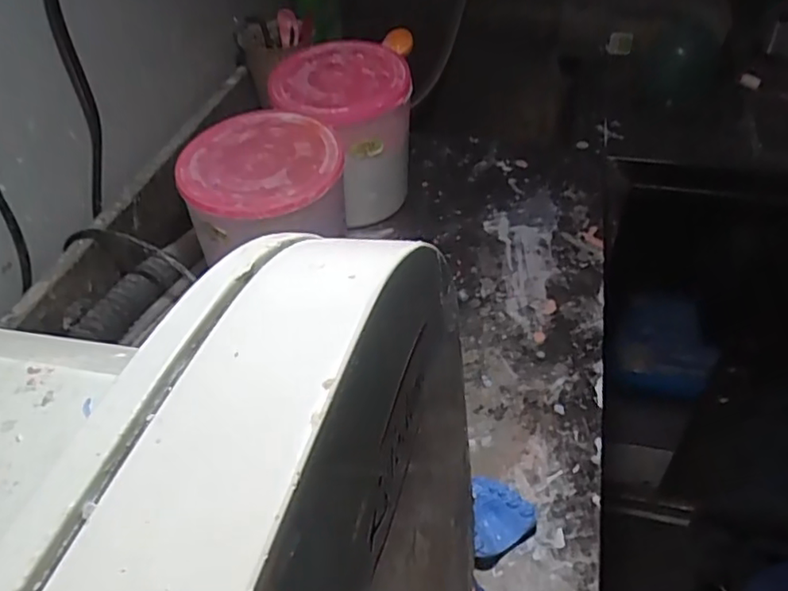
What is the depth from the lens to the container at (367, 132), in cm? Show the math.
Edges: (348, 39), (348, 228)
Actual size across the view ≈ 22.6 cm
Apparent size = 228 - 39 = 189 px
Focal length ≈ 630 px
Depth = focal length · actual size / apparent size = 630 · 22.6 / 189 = 75.3 cm
